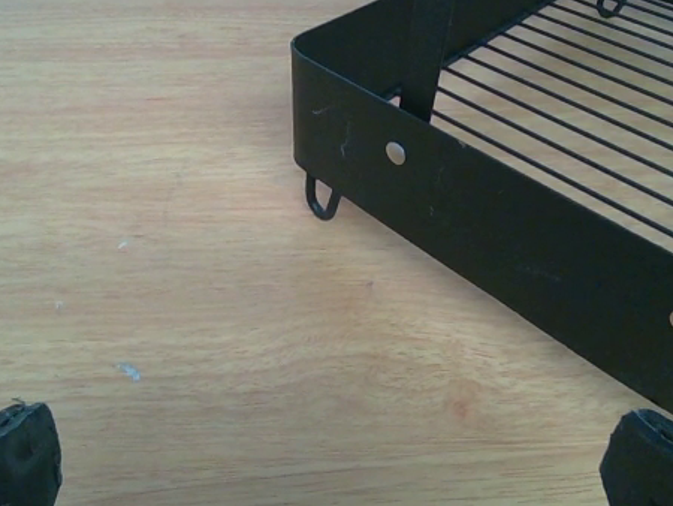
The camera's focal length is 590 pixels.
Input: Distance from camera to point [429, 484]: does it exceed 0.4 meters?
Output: No.
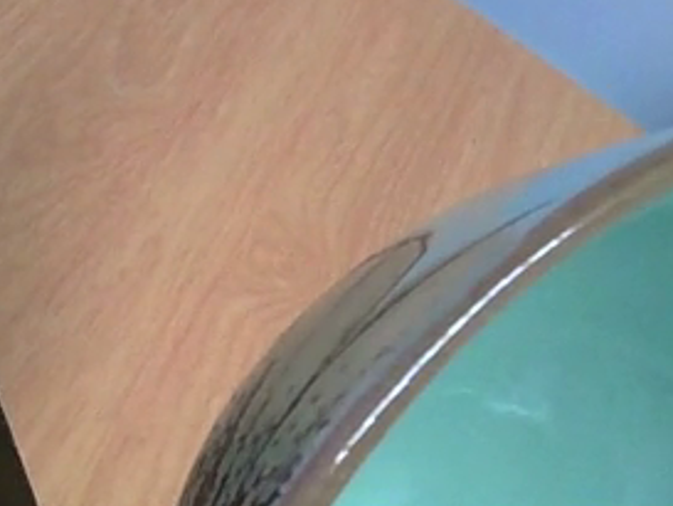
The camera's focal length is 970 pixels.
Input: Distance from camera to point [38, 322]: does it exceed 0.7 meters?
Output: No.
